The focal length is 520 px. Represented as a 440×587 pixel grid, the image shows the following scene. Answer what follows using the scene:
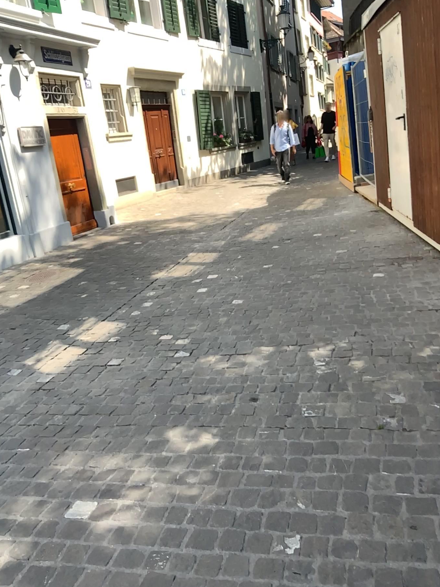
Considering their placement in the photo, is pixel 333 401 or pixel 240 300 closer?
pixel 333 401

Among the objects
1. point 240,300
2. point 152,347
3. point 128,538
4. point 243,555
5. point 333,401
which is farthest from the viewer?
point 240,300

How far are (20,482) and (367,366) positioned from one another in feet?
6.03

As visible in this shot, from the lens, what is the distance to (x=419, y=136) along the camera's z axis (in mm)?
4574

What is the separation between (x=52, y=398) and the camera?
315cm

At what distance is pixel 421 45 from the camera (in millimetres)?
4178

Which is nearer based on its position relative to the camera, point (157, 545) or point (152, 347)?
point (157, 545)

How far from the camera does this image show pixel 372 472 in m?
2.03

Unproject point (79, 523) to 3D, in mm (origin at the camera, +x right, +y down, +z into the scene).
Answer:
(-541, 883, 2024)

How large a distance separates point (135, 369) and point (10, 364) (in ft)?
3.37

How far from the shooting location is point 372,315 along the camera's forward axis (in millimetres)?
3605

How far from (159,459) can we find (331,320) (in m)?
1.75

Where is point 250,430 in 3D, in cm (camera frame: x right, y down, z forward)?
(14, 64, 247)

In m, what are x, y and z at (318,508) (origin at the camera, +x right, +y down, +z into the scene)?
(0.36, 0.77, 1.88)

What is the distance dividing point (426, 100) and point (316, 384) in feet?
9.01

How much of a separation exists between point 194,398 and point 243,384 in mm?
287

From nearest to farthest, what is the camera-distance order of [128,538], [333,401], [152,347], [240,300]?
[128,538] < [333,401] < [152,347] < [240,300]

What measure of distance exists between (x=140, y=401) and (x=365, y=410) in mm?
1229

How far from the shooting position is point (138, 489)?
7.12 ft

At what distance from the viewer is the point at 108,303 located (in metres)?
4.92

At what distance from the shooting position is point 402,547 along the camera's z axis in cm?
167

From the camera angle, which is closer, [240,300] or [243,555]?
[243,555]

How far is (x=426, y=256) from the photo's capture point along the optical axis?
4791 millimetres
